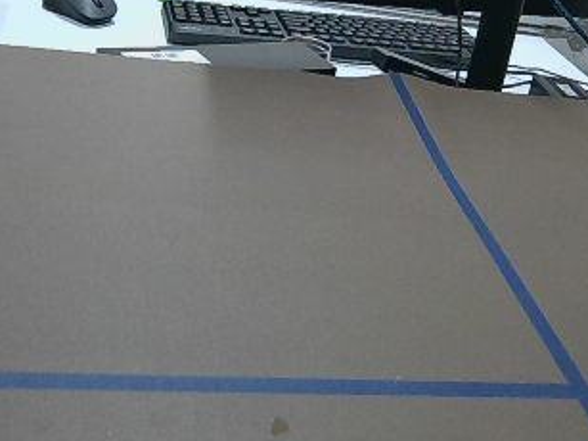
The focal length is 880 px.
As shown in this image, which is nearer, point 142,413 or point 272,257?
point 142,413

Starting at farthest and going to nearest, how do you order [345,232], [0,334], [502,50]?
[502,50] → [345,232] → [0,334]

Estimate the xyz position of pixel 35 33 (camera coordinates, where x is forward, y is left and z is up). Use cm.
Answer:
(102.8, 30.5, 22.0)

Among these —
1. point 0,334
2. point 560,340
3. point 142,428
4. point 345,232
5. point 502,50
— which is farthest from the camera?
point 502,50

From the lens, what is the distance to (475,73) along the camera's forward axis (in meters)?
0.86

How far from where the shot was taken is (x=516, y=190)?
0.62 meters

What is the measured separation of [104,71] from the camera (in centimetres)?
69.4

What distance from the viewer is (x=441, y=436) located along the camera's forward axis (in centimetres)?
39.7

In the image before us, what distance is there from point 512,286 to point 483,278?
1.7 cm

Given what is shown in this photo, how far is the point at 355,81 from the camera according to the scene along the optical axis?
0.76 meters

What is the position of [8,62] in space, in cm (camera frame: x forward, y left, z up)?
(68.5, 22.3, 12.4)

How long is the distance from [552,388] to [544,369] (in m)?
0.01

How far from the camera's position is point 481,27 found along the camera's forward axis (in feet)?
2.77

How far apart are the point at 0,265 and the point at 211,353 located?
122 millimetres

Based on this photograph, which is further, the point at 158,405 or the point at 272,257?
the point at 272,257

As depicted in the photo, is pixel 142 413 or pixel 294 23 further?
pixel 294 23

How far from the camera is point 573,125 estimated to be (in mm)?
752

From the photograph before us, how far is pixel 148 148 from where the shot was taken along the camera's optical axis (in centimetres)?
59.2

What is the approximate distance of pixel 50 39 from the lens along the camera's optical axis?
40.09 inches

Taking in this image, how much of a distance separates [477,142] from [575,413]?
11.91 inches

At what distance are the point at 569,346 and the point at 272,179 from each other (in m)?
0.21

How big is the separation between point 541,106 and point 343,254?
0.35 meters

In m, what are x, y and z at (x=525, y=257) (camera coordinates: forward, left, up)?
(0.543, -0.142, -0.023)
